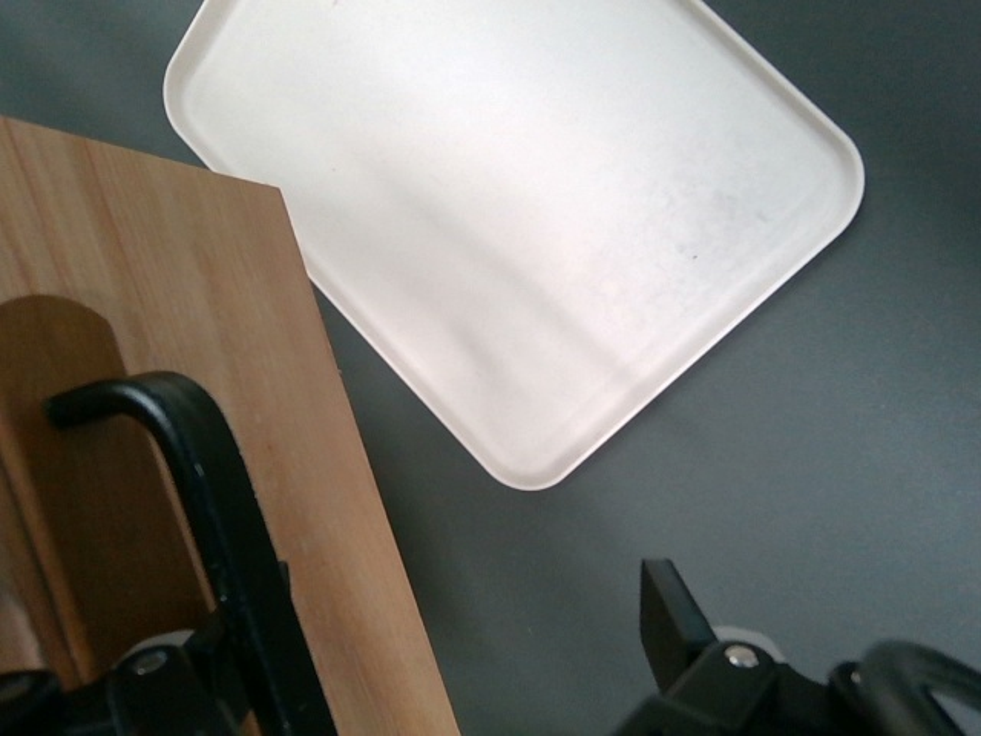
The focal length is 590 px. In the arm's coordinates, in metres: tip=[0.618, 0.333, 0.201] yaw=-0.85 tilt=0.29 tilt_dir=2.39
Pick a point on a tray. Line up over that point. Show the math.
Tray: pixel (546, 195)
Spot straight below the gripper: (586, 400)
Error right in the picture ≈ -0.024 m
Error up in the picture ≈ 0.123 m
Picture right, in the arm's axes = (cos(yaw), sin(yaw)) = (cos(-0.85), sin(-0.85)) = (0.660, -0.751)
Picture up, in the arm's axes = (-sin(yaw), cos(yaw)) = (0.751, 0.660)
Move = error right × picture right + error up × picture up = -0.024 × (0.660, -0.751) + 0.123 × (0.751, 0.660) = (0.077, 0.099) m
Goal = tip + move = (0.618, 0.333) + (0.077, 0.099) = (0.695, 0.432) m
Distance to move = √(0.077² + 0.099²) = 0.125 m
Lined up before the move (within 0.02 m)? 0.125 ≥ 0.02, so no
